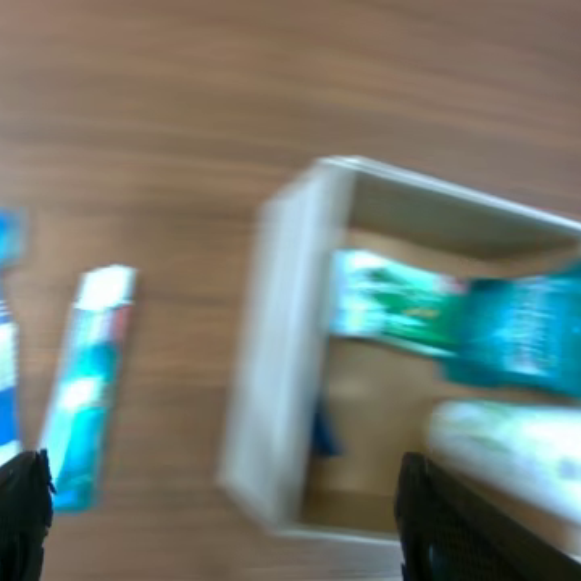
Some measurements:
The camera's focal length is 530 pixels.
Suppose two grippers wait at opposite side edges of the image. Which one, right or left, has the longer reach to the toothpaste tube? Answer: right
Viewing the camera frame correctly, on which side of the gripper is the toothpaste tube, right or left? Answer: left
